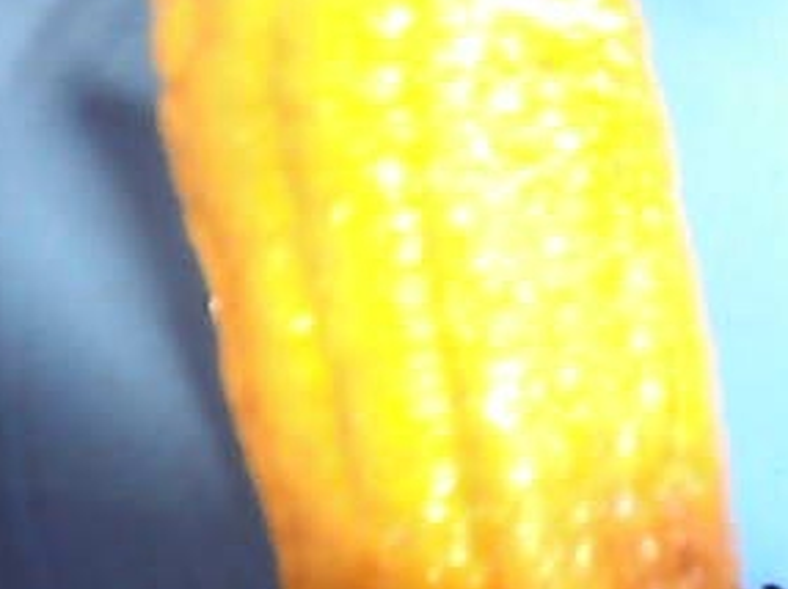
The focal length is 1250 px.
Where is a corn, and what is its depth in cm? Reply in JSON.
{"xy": [414, 130], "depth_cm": 9.9}
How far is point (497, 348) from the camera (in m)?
0.101
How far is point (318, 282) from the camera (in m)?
0.102
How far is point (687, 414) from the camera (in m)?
0.109
